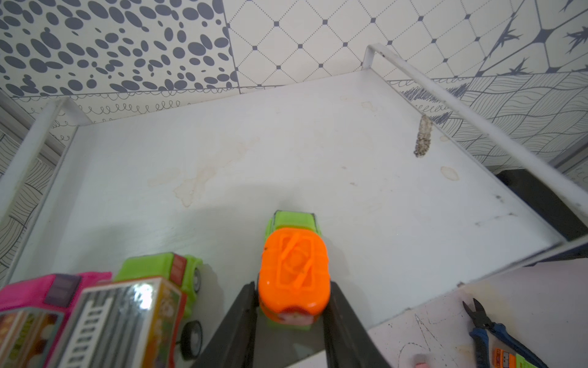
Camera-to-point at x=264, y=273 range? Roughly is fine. 73 mm
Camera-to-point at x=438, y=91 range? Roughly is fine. 157 mm
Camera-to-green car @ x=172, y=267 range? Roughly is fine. 83 mm
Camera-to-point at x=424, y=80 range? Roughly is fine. 166 mm
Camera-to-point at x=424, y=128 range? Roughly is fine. 171 mm
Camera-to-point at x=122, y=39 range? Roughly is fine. 291 mm
